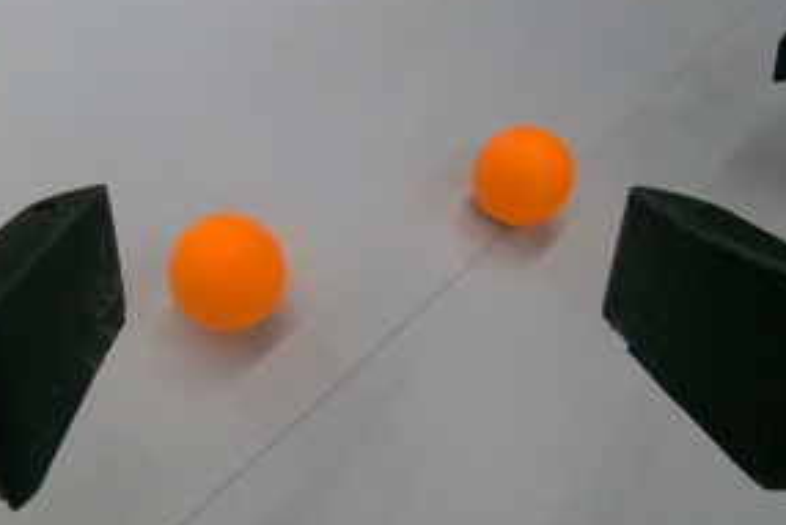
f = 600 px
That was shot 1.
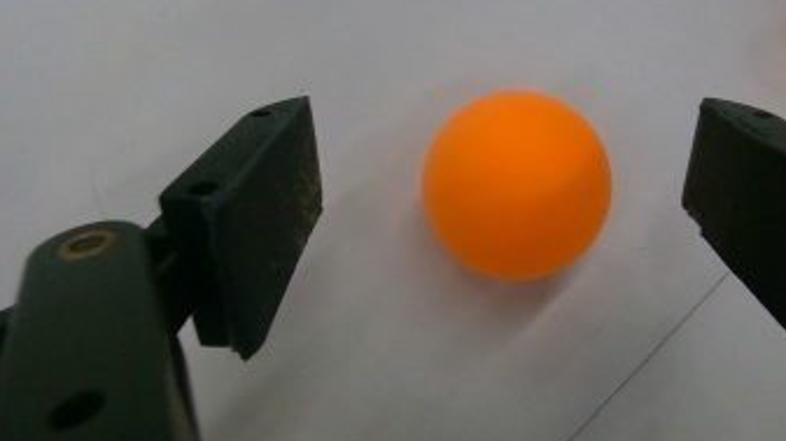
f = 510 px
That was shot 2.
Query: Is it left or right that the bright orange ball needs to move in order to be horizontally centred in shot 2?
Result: left
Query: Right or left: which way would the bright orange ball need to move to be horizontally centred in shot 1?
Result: right
